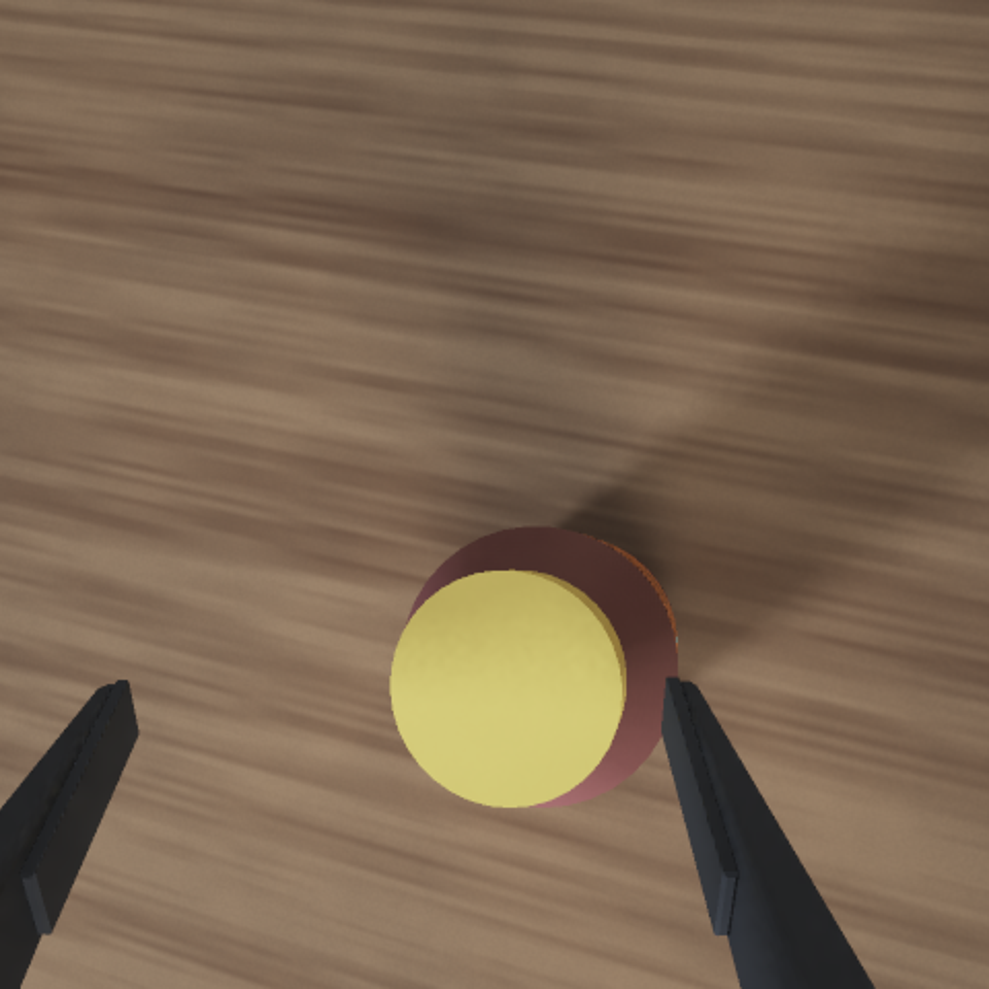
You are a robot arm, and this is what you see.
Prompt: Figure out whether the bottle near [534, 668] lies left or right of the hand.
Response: It's right for the bottle near [534, 668].

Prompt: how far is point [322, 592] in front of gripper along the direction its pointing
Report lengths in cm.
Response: Estimated 9.9cm.

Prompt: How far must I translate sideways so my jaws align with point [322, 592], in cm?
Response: 2.5cm left, more or less.

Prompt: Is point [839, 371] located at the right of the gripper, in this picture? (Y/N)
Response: Y

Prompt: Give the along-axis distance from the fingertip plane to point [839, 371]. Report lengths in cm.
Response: Roughly 10.3cm.

